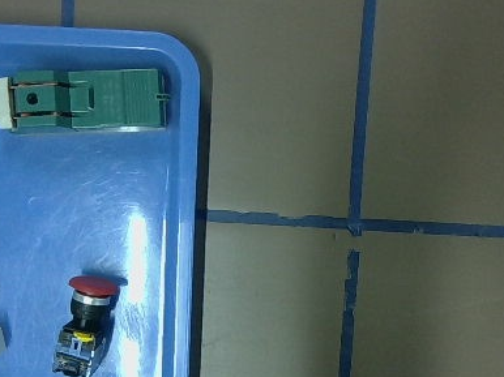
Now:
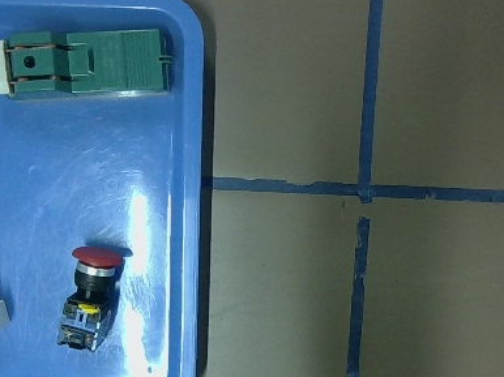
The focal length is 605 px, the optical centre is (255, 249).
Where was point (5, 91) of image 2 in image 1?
[8, 126]
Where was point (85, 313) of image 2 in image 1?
[80, 341]
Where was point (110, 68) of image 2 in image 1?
[109, 105]
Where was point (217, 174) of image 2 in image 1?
[211, 206]
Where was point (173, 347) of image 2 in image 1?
[165, 375]
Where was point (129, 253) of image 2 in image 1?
[125, 283]
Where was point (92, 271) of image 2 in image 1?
[87, 300]
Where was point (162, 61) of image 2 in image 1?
[160, 99]
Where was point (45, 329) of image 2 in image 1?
[40, 356]
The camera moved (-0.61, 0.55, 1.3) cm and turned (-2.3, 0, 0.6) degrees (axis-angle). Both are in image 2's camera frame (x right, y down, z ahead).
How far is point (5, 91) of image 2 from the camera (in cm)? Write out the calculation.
In image 1: (8, 126)
Lens distortion: small
Corrected for the turn = (8, 126) rotated by (2.3, 0, -0.6) degrees = (4, 103)
Shift in y = 103 - 91 = 12 px
Pixels from centre = 103 - 249 = -146 px
Depth = (focal length * move down - pixels from centre * move ahead) / shift = (605 * 0.55 - (-146) * 1.3) / 12 = (332.75 - (-189.8)) / 12 = 522.55 / 12 = 43.5 cm
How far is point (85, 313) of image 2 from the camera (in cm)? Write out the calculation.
In image 1: (80, 341)
Lens distortion: small
Corrected for the turn = (80, 341) rotated by (2.3, 0, -0.6) degrees = (82, 318)
Shift in y = 318 - 313 = 5 px, too small to triangulate
Depth: about 45.7 cm
